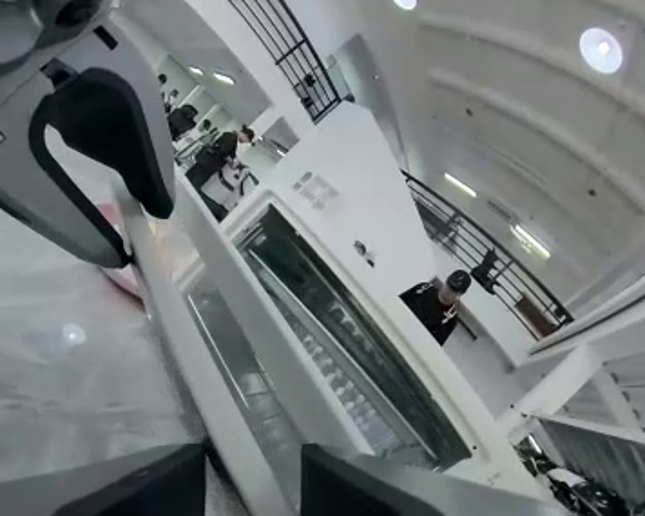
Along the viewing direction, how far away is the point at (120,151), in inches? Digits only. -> 5.0
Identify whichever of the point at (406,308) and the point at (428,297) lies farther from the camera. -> point at (428,297)
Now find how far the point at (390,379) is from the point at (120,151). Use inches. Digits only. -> 10.3
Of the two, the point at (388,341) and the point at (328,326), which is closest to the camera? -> point at (388,341)
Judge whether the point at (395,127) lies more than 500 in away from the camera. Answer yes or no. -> No
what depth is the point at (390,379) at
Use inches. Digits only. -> 8.9
